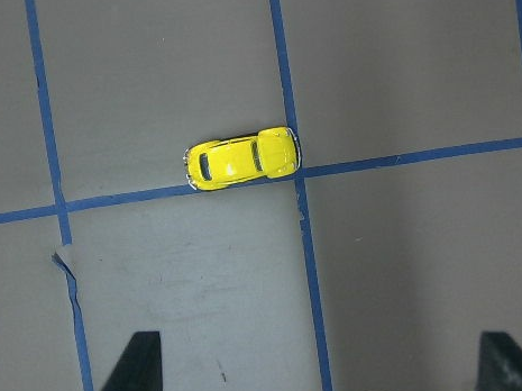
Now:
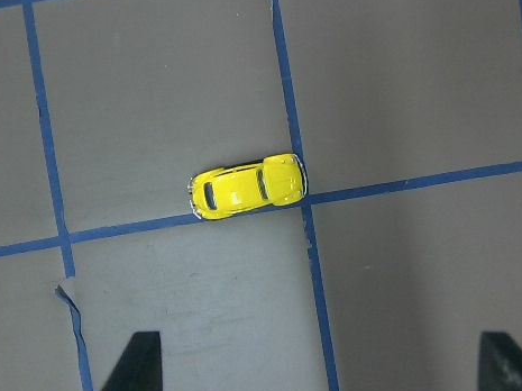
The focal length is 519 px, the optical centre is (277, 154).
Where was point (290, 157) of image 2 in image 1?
[284, 131]
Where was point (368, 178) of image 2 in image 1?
[361, 152]
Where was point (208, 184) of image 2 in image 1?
[203, 156]
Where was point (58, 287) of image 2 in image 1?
[55, 254]
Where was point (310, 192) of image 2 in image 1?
[303, 165]
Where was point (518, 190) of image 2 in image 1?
[506, 167]
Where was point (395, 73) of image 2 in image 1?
[390, 50]
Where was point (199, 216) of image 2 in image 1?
[194, 187]
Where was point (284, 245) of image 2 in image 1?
[277, 217]
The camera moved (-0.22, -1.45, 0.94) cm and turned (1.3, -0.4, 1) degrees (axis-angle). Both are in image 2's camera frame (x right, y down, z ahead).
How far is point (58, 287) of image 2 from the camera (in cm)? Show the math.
Same point in image 1: (55, 254)
Lens distortion: small
Corrected for the turn = (55, 254) rotated by (-1.3, 0.4, -1) degrees = (60, 270)
Disparity in y = 270 - 287 = -17 px
Pixels from centre = 270 - 154 = 116 px
Depth = (focal length · move down - pixels from centre · move ahead) / disparity = (519 · (-1.45) - 116 · 0.94) / (-17) = (-752.55 - 109.04) / (-17) = -861.59 / (-17) = 50.7 cm
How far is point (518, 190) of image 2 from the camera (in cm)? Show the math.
Same point in image 1: (506, 167)
Lens distortion: small
Corrected for the turn = (506, 167) rotated by (-1.3, 0.4, -1) degrees = (511, 175)
Disparity in y = 175 - 190 = -15 px
Pixels from centre = 175 - 154 = 21 px
Depth = (focal length · move down - pixels from centre · move ahead) / disparity = (519 · (-1.45) - 21 · 0.94) / (-15) = (-752.55 - 19.74) / (-15) = -772.29 / (-15) = 51.5 cm
